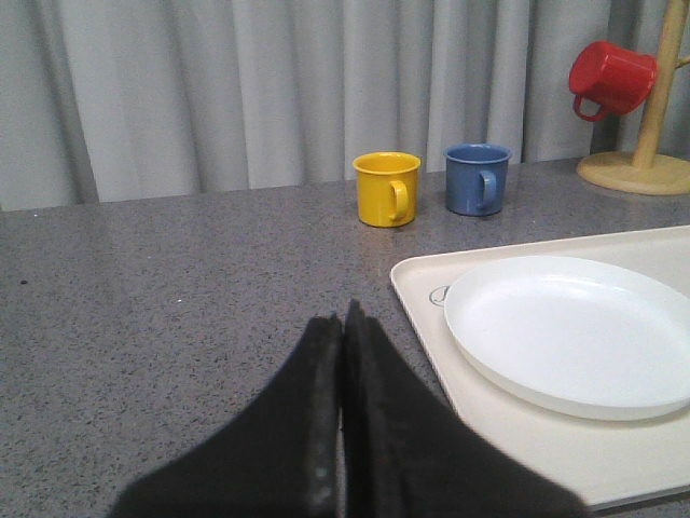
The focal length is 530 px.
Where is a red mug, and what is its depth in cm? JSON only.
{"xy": [611, 76], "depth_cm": 61.5}
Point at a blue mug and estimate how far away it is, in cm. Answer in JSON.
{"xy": [475, 166], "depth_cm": 58.1}
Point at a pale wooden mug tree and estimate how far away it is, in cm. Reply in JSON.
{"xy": [643, 172], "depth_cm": 68.7}
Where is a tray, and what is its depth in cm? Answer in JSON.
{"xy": [617, 463], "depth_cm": 28.9}
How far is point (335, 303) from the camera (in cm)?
45.1
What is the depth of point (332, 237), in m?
0.574
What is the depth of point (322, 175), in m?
0.758
